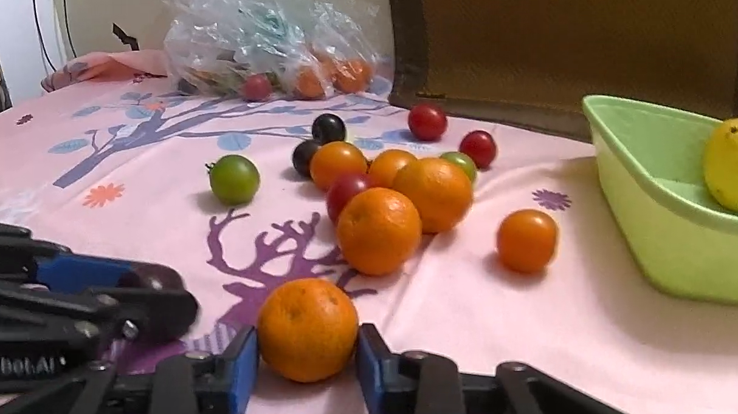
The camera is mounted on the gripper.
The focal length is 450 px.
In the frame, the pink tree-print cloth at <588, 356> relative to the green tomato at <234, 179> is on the right.
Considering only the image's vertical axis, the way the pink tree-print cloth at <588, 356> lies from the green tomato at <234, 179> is down.
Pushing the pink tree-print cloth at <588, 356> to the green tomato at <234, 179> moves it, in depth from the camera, farther
